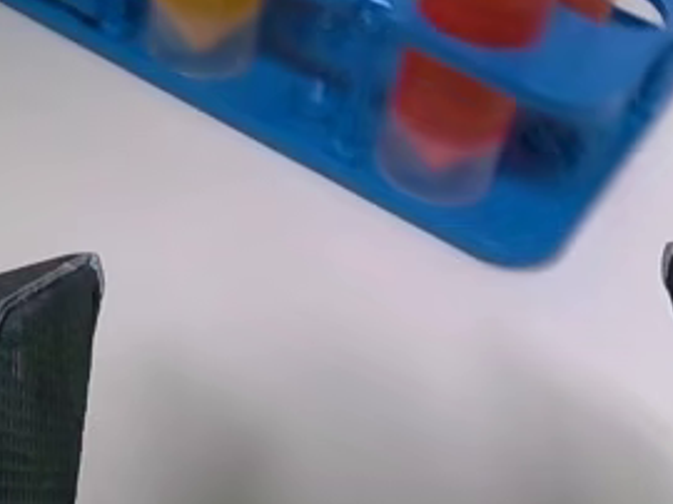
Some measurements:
(1) How far is the surface at [218, 68] from where the picture was taken?
Solution: Close to 244 millimeters.
(2) The surface at [365, 116] further away than the surface at [38, 333]? Yes or no?
Solution: yes
(3) Could you tell me how far apart the surface at [163, 16] and the surface at [641, 210] really are?
Solution: Just about 126 millimeters.
(4) I'd like the distance from the camera to the surface at [123, 113].
Solution: The camera is 234 millimeters from the surface at [123, 113].
(5) Camera distance of the surface at [163, 16]?
Solution: About 239 millimeters.
(6) What's the depth to the surface at [163, 83]?
Solution: It's about 242 millimeters away.
